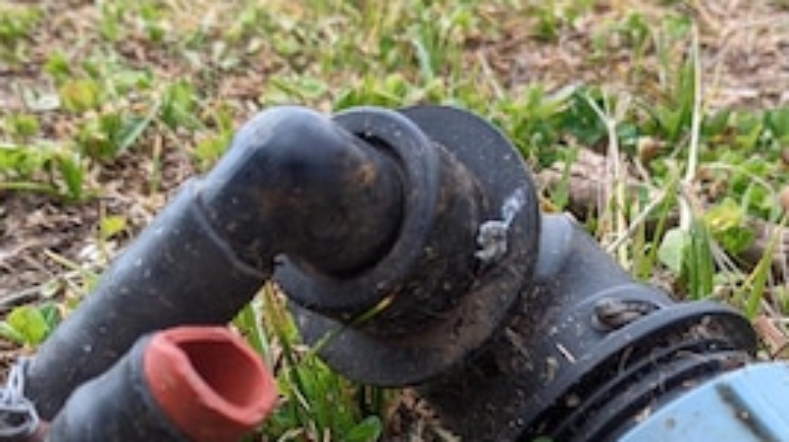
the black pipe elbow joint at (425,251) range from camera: 282 mm
